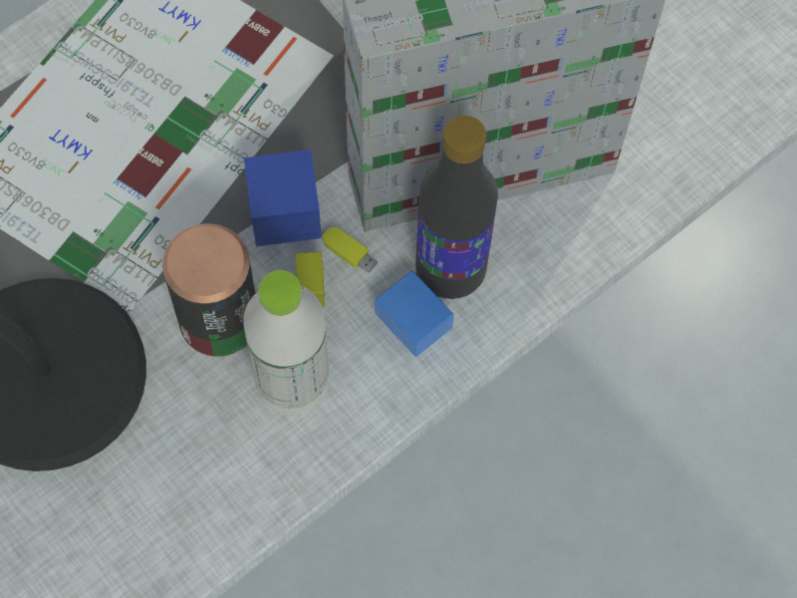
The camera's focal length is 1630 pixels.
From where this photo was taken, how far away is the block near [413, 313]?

132 centimeters.

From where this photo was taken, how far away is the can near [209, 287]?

123 centimeters.

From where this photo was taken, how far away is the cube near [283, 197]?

133 centimeters.

